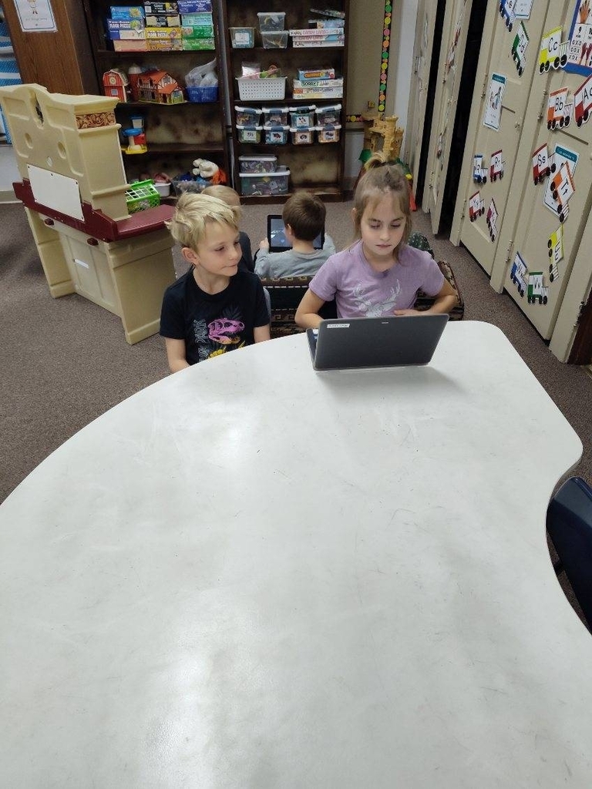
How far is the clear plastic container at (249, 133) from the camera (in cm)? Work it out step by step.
Endpoints: (237, 134), (261, 134)
Actual size ≈ 19.2 cm
Size in pixels = 261 - 237 = 24 px
Focal length ≈ 540 px
Depth = focal length * actual size / size in pixels = 540 * 19.2 / 24 = 432.0 cm
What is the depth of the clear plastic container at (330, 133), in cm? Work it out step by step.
Endpoints: (316, 134), (340, 134)
Actual size ≈ 18.9 cm
Size in pixels = 340 - 316 = 24 px
Depth = focal length * actual size / size in pixels = 540 * 18.9 / 24 = 425.2 cm
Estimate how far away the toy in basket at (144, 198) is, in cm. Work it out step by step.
Endpoints: (125, 200), (159, 192)
Actual size ≈ 17.2 cm
Size in pixels = sqrt((159 - 125)^2 + (200 - 192)^2) = 35 px
Depth = focal length * actual size / size in pixels = 540 * 17.2 / 35 = 265.4 cm
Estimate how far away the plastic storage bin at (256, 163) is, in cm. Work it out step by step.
Endpoints: (239, 164), (277, 163)
Actual size ≈ 31.9 cm
Size in pixels = sqrt((277 - 239)^2 + (164 - 163)^2) = 38 px
Depth = focal length * actual size / size in pixels = 540 * 31.9 / 38 = 453.3 cm
